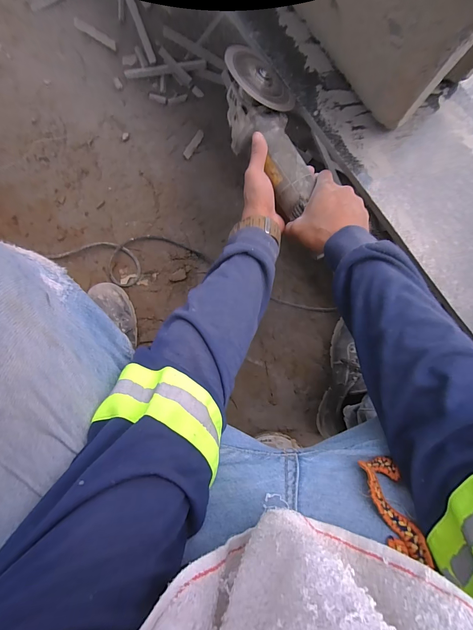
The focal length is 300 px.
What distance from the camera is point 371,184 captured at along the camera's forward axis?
1.361 feet

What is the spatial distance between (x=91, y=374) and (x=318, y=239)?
0.280m

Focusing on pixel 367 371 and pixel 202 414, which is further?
pixel 367 371

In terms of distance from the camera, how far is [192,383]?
0.845 feet

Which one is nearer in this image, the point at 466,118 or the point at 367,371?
the point at 367,371

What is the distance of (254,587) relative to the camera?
0.157 m

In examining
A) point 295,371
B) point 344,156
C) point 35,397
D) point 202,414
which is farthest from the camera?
point 295,371

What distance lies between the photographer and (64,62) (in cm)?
67.3

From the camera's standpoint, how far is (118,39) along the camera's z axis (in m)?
0.666

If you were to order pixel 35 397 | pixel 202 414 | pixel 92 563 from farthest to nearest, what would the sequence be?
pixel 202 414, pixel 35 397, pixel 92 563

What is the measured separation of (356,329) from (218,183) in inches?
19.85

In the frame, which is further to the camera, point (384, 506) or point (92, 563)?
point (384, 506)

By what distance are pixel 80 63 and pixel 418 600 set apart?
3.242ft

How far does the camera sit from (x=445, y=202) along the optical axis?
41.6 cm

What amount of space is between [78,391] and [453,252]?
48.1 centimetres

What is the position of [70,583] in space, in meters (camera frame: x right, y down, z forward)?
(-0.082, 0.132, 0.148)

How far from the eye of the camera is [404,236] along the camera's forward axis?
414mm

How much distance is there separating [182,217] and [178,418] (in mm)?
542

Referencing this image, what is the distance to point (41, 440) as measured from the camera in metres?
0.201

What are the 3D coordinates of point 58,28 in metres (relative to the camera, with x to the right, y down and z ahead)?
(-0.401, -0.646, 0.676)

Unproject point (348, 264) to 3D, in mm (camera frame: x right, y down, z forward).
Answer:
(119, -54, 319)

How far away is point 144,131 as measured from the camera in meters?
0.672

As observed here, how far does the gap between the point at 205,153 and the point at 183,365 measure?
564 mm
